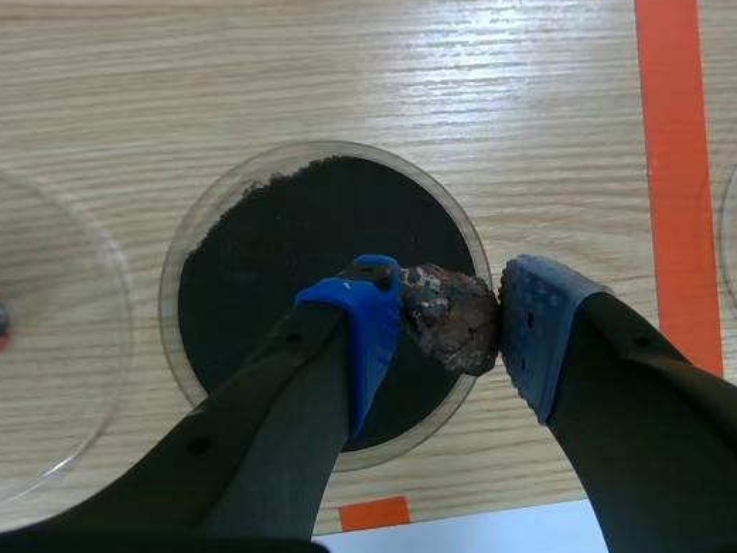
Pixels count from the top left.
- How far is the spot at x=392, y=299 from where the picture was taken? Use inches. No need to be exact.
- It's about 5 in away.
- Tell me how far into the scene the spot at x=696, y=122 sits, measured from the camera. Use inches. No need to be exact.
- 7 in, roughly.
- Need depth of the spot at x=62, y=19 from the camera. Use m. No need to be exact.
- About 0.16 m.
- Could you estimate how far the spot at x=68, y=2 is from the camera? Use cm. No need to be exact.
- 16 cm, roughly.
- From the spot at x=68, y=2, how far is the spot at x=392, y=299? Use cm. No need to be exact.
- Around 13 cm.
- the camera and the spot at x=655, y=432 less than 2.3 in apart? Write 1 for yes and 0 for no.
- 0
